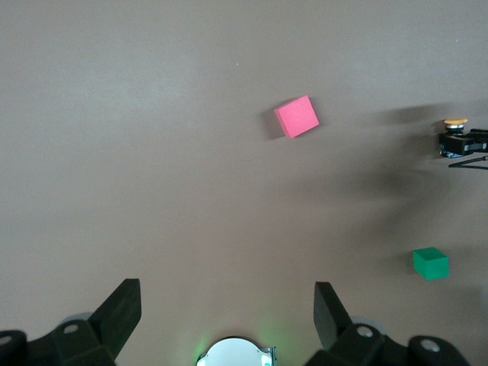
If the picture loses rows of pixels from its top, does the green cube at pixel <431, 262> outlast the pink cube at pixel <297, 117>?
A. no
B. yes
B
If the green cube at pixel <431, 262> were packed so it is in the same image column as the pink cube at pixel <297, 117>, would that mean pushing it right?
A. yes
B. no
B
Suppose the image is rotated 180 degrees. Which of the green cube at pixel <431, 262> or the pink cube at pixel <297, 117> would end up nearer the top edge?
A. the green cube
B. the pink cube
A
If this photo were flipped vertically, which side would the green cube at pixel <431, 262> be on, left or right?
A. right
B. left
A
